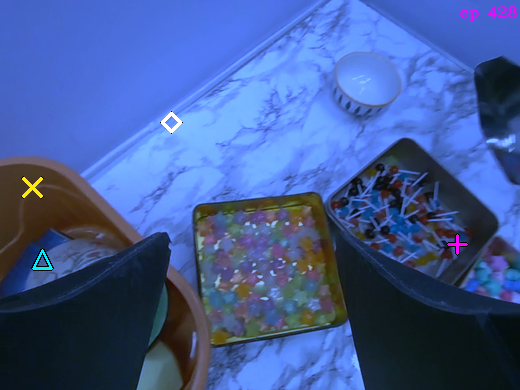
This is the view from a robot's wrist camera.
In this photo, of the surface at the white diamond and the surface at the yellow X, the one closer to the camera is the surface at the yellow X.
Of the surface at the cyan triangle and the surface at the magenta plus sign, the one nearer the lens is the surface at the cyan triangle.
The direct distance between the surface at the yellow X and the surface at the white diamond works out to 24.0 cm.
